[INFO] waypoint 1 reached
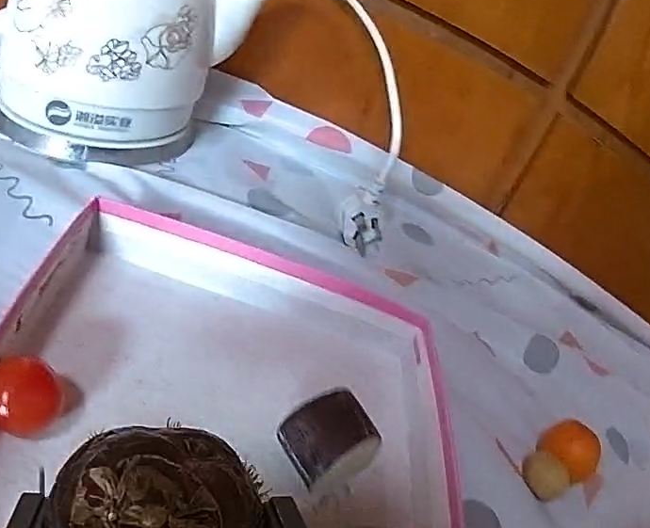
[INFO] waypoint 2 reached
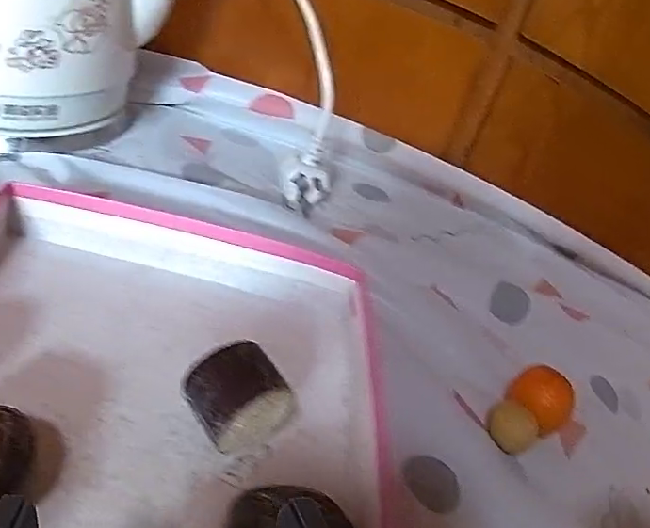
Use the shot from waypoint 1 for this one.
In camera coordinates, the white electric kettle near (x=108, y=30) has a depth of 31.2 cm.
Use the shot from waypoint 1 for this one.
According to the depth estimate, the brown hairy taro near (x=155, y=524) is 9.1 cm from the camera.
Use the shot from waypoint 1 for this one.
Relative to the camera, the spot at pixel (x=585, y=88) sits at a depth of 47.5 cm.
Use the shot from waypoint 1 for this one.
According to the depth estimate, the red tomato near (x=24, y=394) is 17.1 cm from the camera.
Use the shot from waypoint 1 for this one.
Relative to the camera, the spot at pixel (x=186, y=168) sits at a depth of 39.7 cm.
